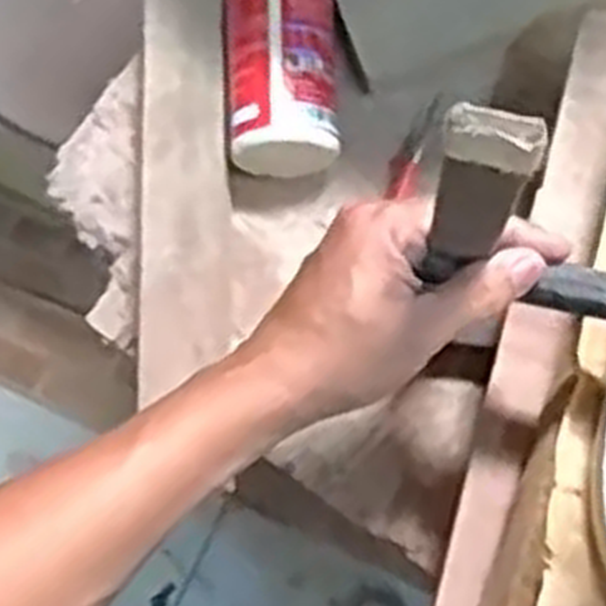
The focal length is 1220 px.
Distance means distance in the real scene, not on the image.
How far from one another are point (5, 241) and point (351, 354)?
111.8 cm

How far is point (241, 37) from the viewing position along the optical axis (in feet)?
2.419

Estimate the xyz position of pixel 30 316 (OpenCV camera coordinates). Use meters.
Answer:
(-0.331, 0.015, 1.541)

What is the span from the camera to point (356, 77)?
0.769m

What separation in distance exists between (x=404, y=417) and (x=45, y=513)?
0.301 m

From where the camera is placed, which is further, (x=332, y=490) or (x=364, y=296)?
(x=332, y=490)

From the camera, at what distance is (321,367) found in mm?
512

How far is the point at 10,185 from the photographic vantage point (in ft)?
5.093

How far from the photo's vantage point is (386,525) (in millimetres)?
717

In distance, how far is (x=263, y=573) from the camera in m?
1.404

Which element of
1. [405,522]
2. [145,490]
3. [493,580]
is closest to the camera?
[145,490]

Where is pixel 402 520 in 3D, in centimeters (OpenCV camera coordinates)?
(5.9, 12.8, 71.6)

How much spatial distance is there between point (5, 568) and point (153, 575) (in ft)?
3.176

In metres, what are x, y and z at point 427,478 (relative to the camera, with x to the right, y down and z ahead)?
(0.074, 0.104, 0.719)

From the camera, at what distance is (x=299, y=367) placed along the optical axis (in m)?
0.512

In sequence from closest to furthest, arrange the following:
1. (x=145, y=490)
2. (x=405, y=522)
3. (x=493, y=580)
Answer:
1. (x=145, y=490)
2. (x=493, y=580)
3. (x=405, y=522)

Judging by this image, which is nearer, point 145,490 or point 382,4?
point 145,490

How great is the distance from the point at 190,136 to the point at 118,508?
317 mm

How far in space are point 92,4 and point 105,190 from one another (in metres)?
0.504

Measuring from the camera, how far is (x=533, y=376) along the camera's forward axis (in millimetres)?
653

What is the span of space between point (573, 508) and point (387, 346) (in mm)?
147

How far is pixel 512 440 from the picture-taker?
635 millimetres
